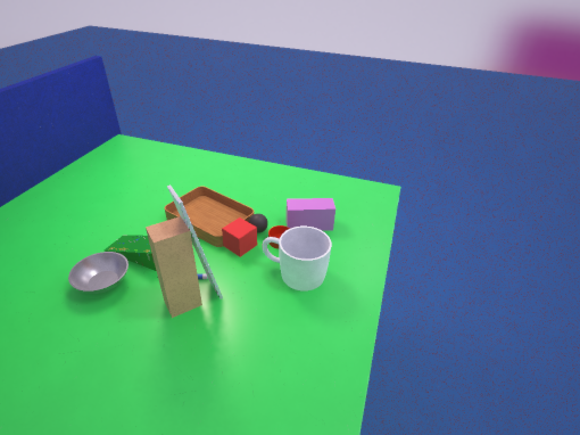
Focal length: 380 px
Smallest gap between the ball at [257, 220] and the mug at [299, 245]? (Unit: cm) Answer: 8 centimeters
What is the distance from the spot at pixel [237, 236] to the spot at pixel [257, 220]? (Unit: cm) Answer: 8 centimeters
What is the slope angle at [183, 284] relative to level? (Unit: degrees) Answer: 90°
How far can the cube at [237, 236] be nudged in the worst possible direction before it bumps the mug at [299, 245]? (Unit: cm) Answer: 4 centimeters
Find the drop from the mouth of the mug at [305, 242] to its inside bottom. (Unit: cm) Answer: 8 centimeters
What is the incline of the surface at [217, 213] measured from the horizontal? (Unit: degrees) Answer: 0°
